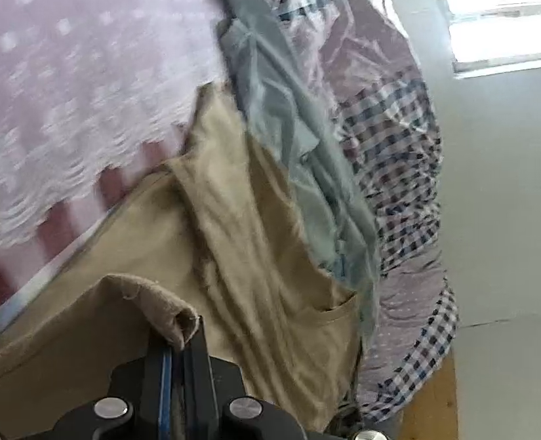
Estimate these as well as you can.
depth to the tan shirt near (246, 254) - 36.0 cm
point (318, 249) camera range - 59.3 cm
depth of point (412, 132) - 99.8 cm
